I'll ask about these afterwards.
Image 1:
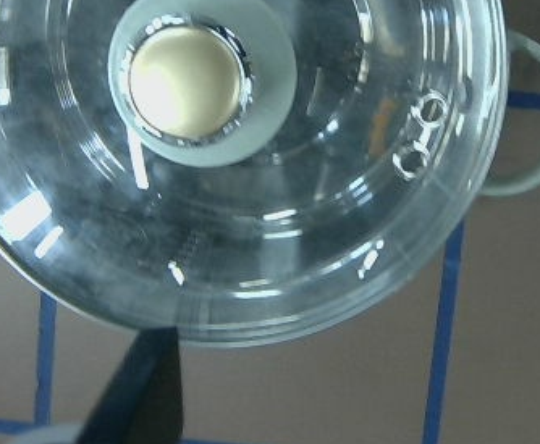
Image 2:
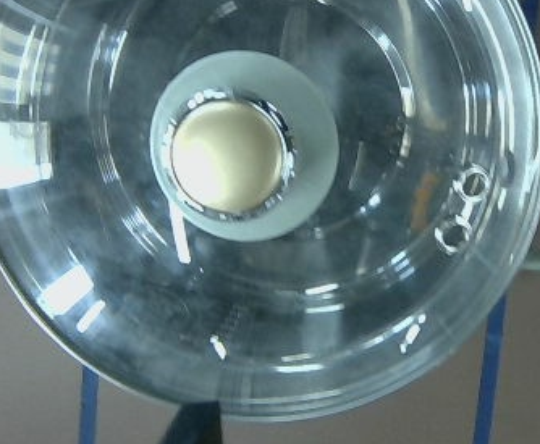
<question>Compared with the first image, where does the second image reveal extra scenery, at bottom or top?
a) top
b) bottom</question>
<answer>a</answer>
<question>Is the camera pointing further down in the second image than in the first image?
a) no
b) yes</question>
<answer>a</answer>
